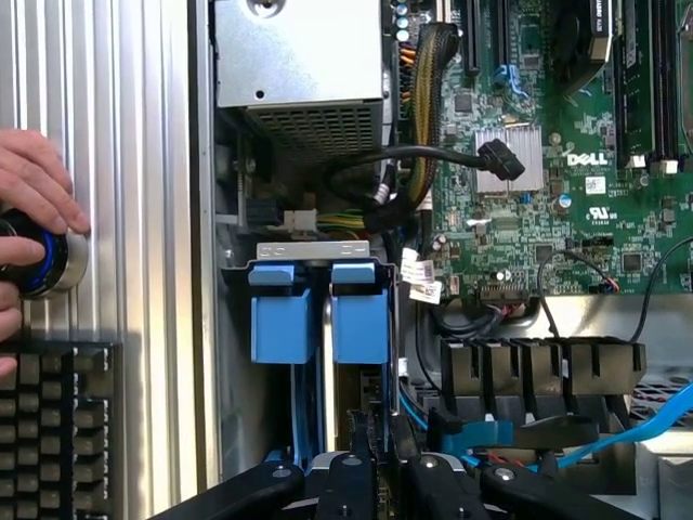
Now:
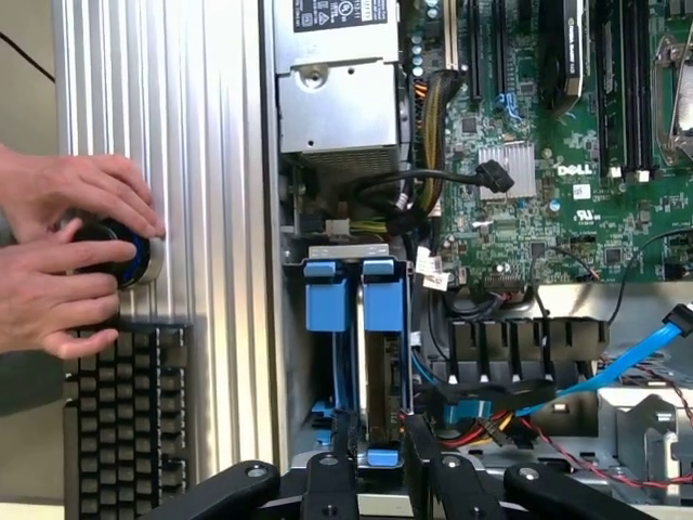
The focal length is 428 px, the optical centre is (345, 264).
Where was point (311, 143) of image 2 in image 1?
[260, 94]
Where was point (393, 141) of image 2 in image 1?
[378, 93]
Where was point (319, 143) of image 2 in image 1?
[272, 95]
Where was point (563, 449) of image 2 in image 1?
hidden
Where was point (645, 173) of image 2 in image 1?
[673, 164]
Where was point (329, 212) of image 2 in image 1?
[291, 202]
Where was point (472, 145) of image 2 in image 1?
[467, 127]
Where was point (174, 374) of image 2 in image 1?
[94, 407]
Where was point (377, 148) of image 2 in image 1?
[354, 105]
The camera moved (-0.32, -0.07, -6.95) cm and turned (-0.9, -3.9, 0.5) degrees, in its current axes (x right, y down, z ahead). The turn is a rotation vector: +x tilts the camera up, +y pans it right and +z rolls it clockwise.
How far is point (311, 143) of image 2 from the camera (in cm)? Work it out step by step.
Same point in image 1: (260, 94)
Lens distortion: small
Corrected for the turn = (260, 94) rotated by (0.9, 3.9, -0.5) degrees = (288, 89)
Parallax in y = 89 - 143 = -54 px
Pixels from centre = 89 - 264 = -175 px
Depth = (focal length × move down - pixels from centre × move ahead) / parallax = (428 × (-0.07) - (-175) × (-6.95)) / (-54) = (-29.96 - 1216.25) / (-54) = -1246.21 / (-54) = 23.1 cm
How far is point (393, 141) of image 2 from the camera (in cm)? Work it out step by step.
Same point in image 1: (378, 93)
Lens distortion: small
Corrected for the turn = (378, 93) rotated by (0.9, 3.9, -0.5) degrees = (406, 83)
Parallax in y = 83 - 141 = -58 px
Pixels from centre = 83 - 264 = -181 px
Depth = (focal length × move down - pixels from centre × move ahead) / parallax = (428 × (-0.07) - (-181) × (-6.95)) / (-58) = (-29.96 - 1257.95) / (-58) = -1287.91 / (-58) = 22.2 cm
